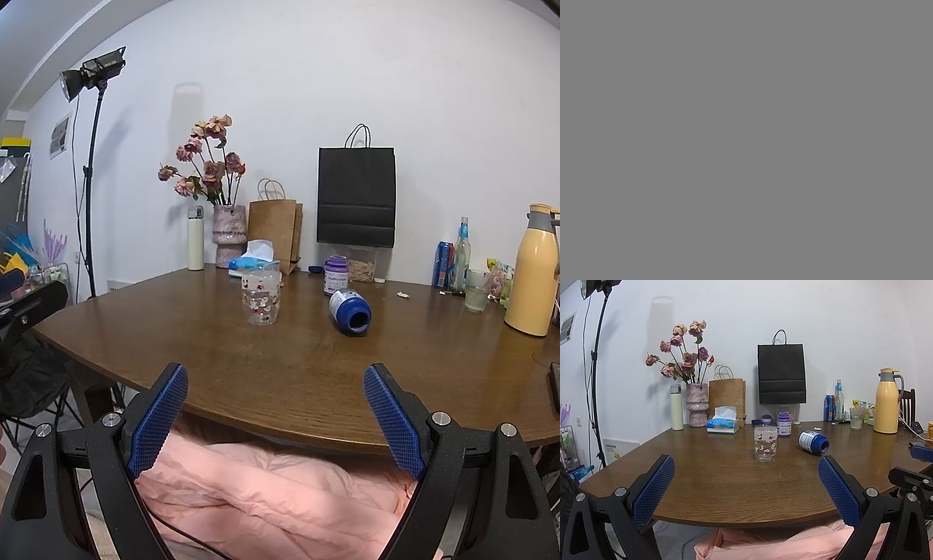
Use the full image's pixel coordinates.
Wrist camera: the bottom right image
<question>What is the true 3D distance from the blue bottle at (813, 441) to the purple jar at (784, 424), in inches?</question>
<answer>Measured in 3D, the distance from the blue bottle at (813, 441) to the purple jar at (784, 424) is 9.1in.</answer>
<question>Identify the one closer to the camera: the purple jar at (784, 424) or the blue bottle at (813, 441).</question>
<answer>In the comparison between the purple jar at (784, 424) and the blue bottle at (813, 441), the closer to the camera is the blue bottle.</answer>
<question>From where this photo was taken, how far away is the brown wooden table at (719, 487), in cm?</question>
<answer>The camera sees the brown wooden table at (719, 487) at a depth of 32.3cm.</answer>
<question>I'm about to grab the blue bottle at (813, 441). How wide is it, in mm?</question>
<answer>Measured across, the blue bottle at (813, 441) comes to 66mm.</answer>
